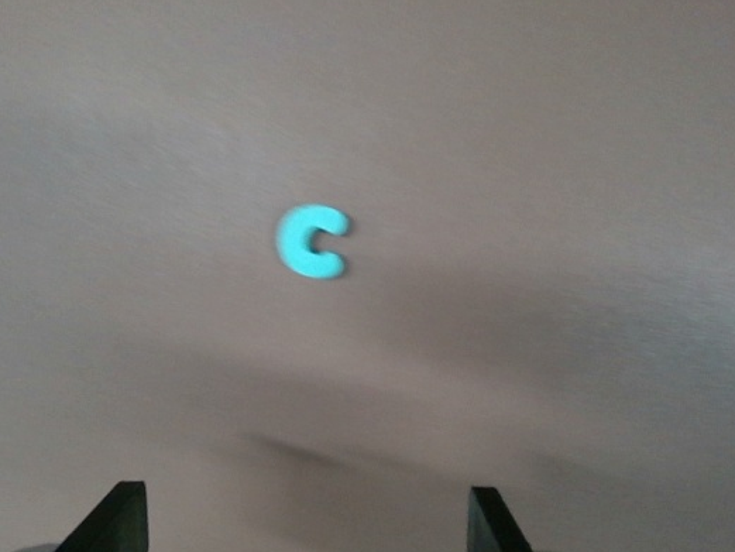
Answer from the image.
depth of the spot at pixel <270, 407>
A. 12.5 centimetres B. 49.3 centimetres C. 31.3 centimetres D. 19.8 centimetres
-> D
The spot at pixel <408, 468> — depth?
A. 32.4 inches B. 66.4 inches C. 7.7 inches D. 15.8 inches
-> C
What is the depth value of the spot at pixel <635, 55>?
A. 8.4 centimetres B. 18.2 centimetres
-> B
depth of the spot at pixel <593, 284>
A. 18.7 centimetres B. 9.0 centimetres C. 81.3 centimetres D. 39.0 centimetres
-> A
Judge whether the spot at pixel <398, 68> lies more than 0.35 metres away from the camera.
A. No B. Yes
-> A
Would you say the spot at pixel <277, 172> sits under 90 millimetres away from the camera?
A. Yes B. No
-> B
